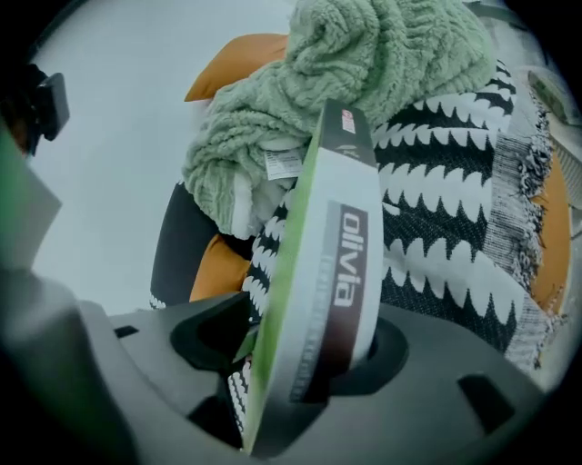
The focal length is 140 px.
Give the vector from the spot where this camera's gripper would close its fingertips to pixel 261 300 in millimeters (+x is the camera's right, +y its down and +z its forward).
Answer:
(-45, 77, 118)

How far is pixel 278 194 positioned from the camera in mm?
276

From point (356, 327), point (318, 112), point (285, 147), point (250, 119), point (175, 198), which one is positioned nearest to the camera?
point (356, 327)

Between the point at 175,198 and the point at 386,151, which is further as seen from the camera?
the point at 175,198

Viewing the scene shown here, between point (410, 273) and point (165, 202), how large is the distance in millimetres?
595

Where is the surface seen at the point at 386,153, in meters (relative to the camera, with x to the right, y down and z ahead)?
(0.107, -0.082, 0.124)

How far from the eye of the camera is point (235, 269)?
277 mm

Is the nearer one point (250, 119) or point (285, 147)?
point (250, 119)

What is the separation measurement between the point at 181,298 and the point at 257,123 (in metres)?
0.530

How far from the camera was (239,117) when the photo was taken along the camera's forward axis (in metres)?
0.171

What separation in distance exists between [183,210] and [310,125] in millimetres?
402

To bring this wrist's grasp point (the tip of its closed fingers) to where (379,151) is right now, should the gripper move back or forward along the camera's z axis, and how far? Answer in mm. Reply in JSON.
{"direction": "forward", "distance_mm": 27}

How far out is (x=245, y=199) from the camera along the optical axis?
255 mm

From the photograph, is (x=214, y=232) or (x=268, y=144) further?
(x=214, y=232)

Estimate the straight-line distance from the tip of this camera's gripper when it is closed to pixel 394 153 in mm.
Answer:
177

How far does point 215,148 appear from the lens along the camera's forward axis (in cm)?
20.3

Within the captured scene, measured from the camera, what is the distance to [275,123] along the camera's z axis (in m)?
0.169

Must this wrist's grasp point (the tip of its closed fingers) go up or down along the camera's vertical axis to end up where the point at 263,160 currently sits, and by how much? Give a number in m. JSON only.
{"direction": "up", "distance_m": 0.164}

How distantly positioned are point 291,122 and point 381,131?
0.118 meters

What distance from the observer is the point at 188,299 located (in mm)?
353

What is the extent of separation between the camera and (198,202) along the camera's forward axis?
0.935 feet

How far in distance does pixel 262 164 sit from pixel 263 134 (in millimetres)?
48

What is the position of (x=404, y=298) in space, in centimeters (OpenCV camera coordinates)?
(9.1, 5.7, 8.5)

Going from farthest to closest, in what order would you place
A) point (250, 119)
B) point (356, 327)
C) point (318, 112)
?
point (250, 119) → point (318, 112) → point (356, 327)

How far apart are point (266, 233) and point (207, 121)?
0.246 meters

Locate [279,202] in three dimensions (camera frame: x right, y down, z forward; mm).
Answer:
(-23, -50, 277)

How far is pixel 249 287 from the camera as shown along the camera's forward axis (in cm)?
26.0
